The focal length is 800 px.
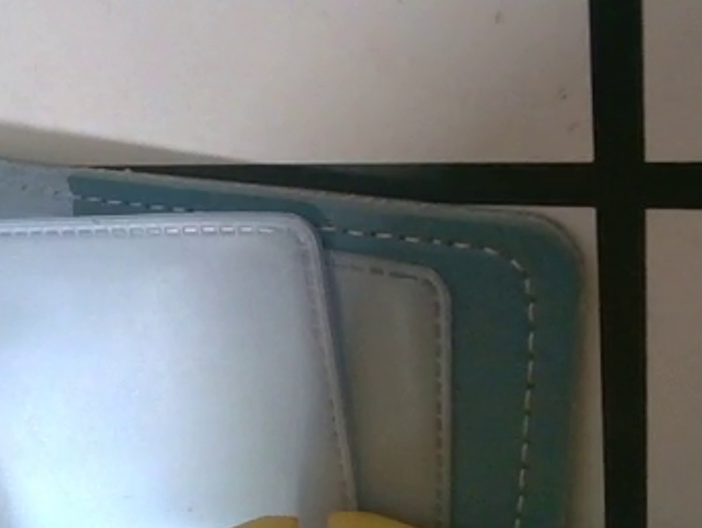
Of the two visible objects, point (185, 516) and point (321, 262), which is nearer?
point (321, 262)

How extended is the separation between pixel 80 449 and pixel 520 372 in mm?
60

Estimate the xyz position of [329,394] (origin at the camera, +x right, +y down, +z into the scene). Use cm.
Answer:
(-0.2, 1.4, 8.5)

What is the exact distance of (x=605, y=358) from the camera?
74 mm

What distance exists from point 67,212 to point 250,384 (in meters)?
0.03

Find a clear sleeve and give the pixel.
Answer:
[136, 374]

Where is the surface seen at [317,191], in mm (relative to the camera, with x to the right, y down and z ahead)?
(-3, -7, 81)

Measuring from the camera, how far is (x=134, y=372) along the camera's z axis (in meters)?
0.09

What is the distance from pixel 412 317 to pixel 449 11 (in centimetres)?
2.8

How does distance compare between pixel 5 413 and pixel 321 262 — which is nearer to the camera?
pixel 321 262

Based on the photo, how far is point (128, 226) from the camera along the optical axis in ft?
0.28

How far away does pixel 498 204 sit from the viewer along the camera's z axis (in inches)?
2.86

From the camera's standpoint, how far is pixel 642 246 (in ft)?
0.22

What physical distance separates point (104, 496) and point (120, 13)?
0.06 metres

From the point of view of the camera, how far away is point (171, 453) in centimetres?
9.7

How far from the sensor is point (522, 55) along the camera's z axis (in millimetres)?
66

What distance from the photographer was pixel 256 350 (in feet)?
0.28
